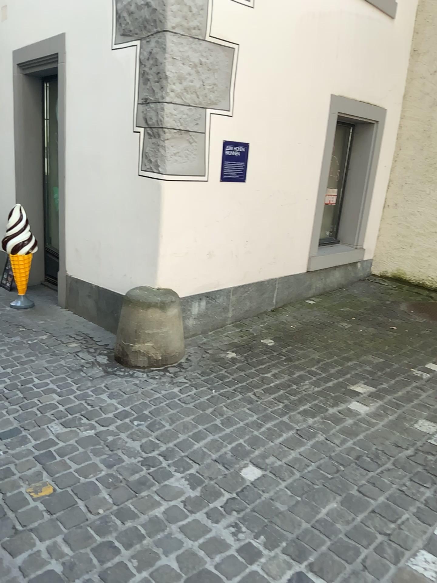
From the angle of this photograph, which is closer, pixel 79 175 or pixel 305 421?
pixel 305 421

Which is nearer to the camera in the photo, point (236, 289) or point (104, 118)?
point (104, 118)

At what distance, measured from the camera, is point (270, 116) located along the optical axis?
12.1 feet

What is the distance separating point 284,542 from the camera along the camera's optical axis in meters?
1.75

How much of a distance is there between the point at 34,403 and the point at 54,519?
977 millimetres

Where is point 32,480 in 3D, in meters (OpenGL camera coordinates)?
(-0.79, -0.80, -2.04)

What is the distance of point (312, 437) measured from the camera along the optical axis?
2.41m

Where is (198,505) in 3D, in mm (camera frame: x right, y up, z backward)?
(-85, -855, -1923)

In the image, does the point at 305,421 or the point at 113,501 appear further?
the point at 305,421

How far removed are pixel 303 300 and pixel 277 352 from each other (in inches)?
50.4

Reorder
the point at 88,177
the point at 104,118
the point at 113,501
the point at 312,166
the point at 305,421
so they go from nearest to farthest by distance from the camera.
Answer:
the point at 113,501
the point at 305,421
the point at 104,118
the point at 88,177
the point at 312,166

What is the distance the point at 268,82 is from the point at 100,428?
2669mm

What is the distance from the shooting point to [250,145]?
3.61 metres

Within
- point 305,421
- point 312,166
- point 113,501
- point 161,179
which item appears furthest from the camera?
point 312,166

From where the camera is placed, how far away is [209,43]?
3.12 metres

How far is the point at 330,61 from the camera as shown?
13.4ft

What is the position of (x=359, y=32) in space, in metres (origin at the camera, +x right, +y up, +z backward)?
(1.27, 2.33, -4.39)

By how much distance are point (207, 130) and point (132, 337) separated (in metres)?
1.48

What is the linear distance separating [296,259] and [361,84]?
1812 millimetres

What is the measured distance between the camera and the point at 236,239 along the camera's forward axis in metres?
3.77

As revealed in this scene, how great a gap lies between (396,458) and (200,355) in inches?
58.4

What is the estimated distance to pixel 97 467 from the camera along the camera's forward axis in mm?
2141

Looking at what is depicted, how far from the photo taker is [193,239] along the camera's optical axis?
3441 millimetres
